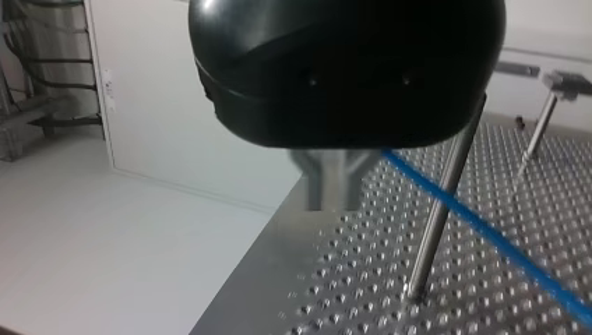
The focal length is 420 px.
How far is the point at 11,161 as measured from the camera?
1.697 m

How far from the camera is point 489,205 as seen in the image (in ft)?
1.444

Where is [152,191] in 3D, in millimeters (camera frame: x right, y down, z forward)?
(-554, 42, 1592)

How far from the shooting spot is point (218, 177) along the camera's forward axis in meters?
1.534

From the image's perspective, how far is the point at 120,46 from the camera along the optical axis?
55.89 inches

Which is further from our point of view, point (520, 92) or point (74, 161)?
point (74, 161)

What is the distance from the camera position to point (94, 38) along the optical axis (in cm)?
144.1

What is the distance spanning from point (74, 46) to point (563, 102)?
1.725 meters

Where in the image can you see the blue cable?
(489, 231)

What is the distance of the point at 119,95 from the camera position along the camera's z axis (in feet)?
4.975

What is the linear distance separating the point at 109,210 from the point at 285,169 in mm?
631

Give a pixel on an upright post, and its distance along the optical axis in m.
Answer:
(437, 224), 0.280 m

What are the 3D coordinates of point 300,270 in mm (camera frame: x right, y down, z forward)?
(0, 69, 327)

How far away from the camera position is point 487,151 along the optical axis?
559 millimetres

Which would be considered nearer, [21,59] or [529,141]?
[529,141]

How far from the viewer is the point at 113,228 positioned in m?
1.395

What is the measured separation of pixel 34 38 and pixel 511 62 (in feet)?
5.642

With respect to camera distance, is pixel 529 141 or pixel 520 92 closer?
pixel 529 141

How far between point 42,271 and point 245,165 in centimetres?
67.4
